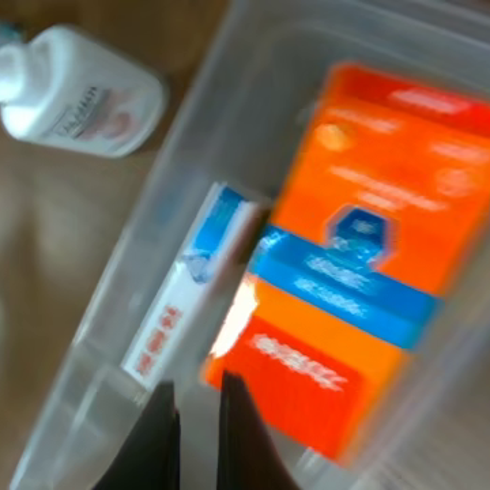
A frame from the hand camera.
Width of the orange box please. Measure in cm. 6.8
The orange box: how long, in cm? 14.4
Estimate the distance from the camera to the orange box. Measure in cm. 15.6
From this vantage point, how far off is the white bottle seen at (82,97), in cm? 23.0
